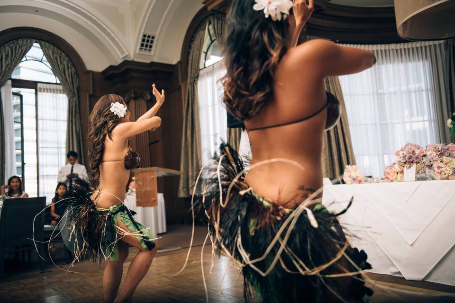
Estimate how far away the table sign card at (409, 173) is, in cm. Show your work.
Edges: (412, 163), (412, 181)
Real size: about 14.1 cm
Size in pixels = 181 - 163 = 18 px
Focal length: about 390 px
Distance = focal length * real size / size in pixels = 390 * 14.1 / 18 = 305.5 cm
